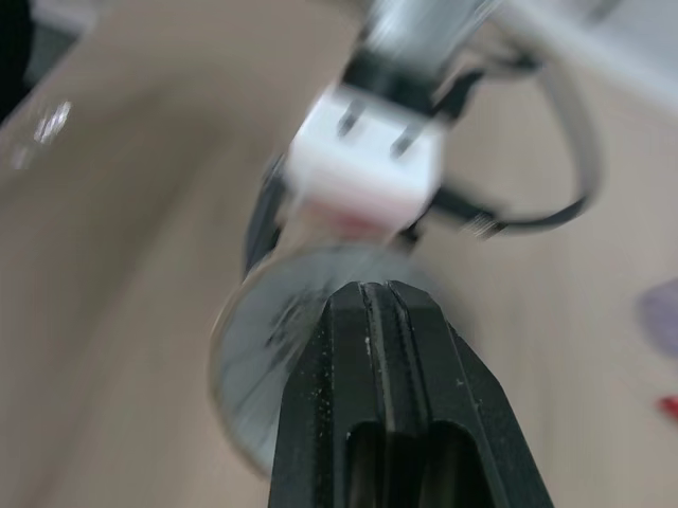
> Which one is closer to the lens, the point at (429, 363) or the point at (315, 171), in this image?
The point at (429, 363)
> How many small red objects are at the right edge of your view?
One
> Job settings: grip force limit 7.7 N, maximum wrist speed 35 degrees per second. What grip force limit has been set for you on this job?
7.7 N
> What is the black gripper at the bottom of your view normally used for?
It is used for grasping and holding objects.
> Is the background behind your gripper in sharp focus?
No, the background is quite blurry, while the gripper looks sharper.
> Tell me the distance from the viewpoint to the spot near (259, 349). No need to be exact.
4 inches
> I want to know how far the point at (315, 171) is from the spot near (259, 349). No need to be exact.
2 inches
